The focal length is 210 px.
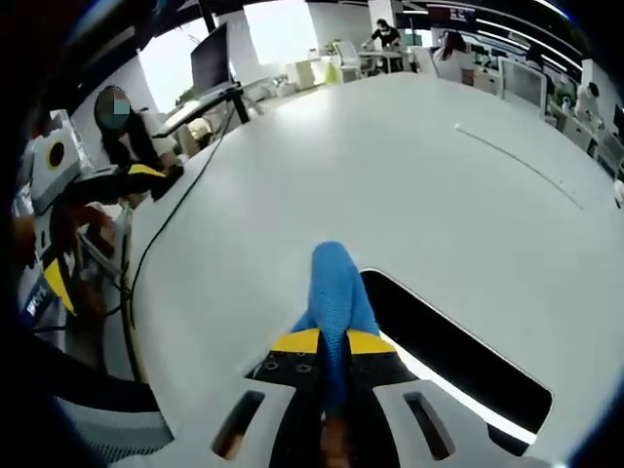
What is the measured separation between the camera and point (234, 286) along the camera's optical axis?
0.173 m

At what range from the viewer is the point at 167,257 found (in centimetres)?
21.7

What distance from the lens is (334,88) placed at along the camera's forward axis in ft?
1.806

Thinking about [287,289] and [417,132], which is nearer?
[287,289]

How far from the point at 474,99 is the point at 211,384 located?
2.770 ft

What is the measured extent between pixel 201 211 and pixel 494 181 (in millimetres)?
402

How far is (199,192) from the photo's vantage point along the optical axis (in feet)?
0.963

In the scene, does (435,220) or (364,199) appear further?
(364,199)

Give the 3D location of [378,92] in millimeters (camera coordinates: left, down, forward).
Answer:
(-157, -414, 460)

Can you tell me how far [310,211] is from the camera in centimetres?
21.0

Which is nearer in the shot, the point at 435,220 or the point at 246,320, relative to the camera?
the point at 246,320

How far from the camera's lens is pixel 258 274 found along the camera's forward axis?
175 mm

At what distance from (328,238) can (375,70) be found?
154.34 inches

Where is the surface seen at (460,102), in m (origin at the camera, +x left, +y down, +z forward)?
(-0.377, -0.373, 0.378)

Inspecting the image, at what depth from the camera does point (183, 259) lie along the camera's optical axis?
20.8 centimetres

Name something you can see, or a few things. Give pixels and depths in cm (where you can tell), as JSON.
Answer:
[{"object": "blue cleaning cloth", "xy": [336, 292], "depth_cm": 11.6}, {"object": "dark rectangular mirror", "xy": [458, 356]}]

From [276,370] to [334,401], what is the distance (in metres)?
0.042

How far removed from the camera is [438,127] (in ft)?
0.941
